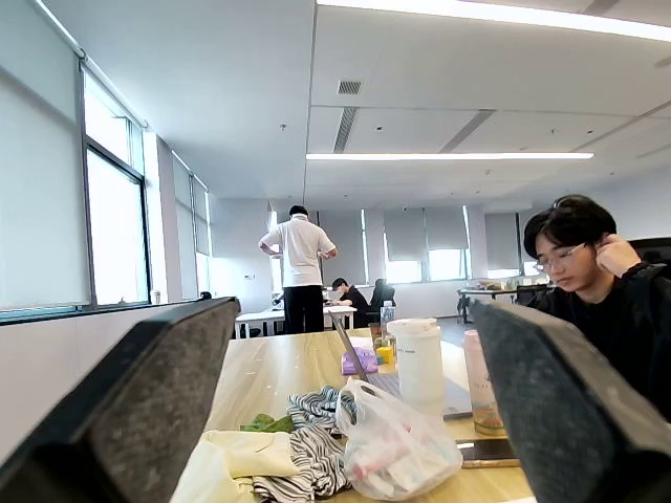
<question>Would you say pixel (408, 322) is behind pixel (168, 439), depth-wise, from the camera's view? Write 1 for yes and 0 for no.</question>
<answer>1</answer>
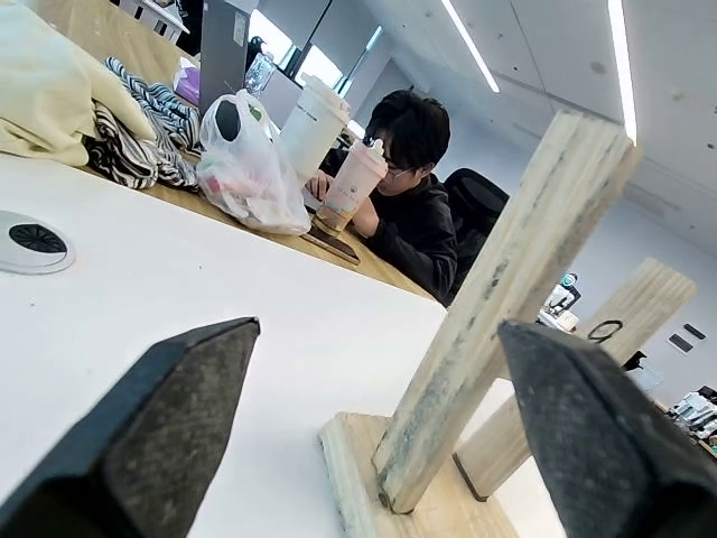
<question>Would you say pixel (124, 510) is behind pixel (18, 99), depth-wise, from the camera's view? Write 1 for yes and 0 for no.</question>
<answer>0</answer>
